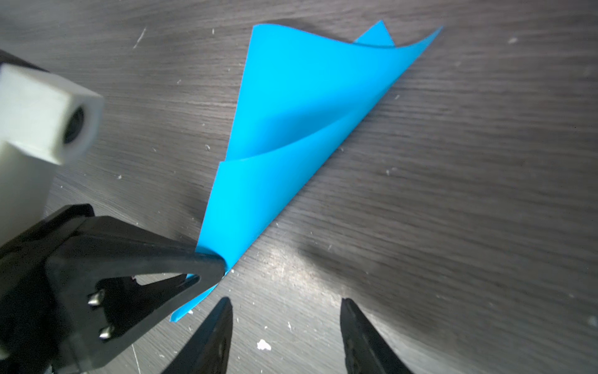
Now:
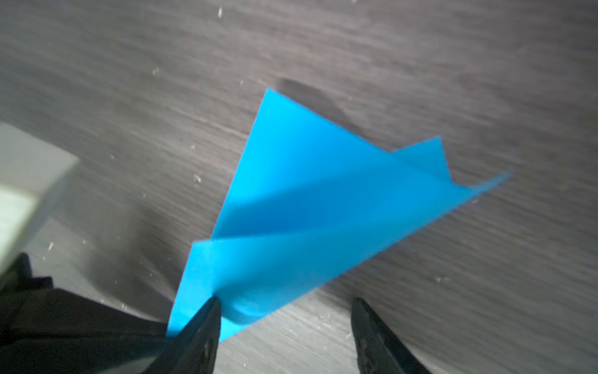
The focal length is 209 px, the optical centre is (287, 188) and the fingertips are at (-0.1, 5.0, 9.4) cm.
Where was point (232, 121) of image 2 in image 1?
[225, 97]
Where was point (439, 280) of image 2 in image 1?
[388, 172]
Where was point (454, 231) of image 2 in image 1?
[388, 126]
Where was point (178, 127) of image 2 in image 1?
[193, 113]
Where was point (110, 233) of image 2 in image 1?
[153, 209]
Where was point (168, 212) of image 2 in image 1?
[190, 179]
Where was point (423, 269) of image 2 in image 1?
[373, 167]
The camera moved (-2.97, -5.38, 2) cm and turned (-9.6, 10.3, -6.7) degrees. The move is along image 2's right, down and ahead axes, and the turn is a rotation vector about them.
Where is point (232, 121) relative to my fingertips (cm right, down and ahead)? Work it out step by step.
Same point in image 1: (225, 97)
Lens distortion: small
Corrected for the turn = (225, 97) rotated by (9.6, -10.3, 6.7) degrees = (188, 32)
Disparity in y = 32 − 121 = -89 px
Pixels from centre = 32 − 188 = -156 px
Depth = (focal length × move down − pixels from centre × move ahead) / disparity = (209 × (-5.38) − (-156) × 2) / (-89) = (-1124.42 − (-312)) / (-89) = -812.42 / (-89) = 9.1 cm
Right of the camera ≈ -2.4 cm
Down from the camera ≈ -2.7 cm
Offset = (right, down, depth) − fingertips = (-2.4, -2.7, 9.1) − (-0.1, 5.0, 9.4) = (-2.3, -7.7, -0.3) cm
Between the fingers? no
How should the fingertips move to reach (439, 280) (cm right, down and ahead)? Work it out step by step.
Same point in image 1: (388, 172)
Lens distortion: small
Corrected for the turn = (388, 172) rotated by (9.6, -10.3, 6.7) degrees = (350, 148)
Disparity in y = 148 − 280 = -132 px
Pixels from centre = 148 − 188 = -40 px
Depth = (focal length × move down − pixels from centre × move ahead) / disparity = (209 × (-5.38) − (-40) × 2) / (-132) = (-1124.42 − (-80)) / (-132) = -1044.42 / (-132) = 7.9 cm
Right of the camera ≈ 5.7 cm
Down from the camera ≈ 3.2 cm
Offset = (right, down, depth) − fingertips = (5.7, 3.2, 7.9) − (-0.1, 5.0, 9.4) = (5.8, -1.8, -1.5) cm
Between the fingers? no
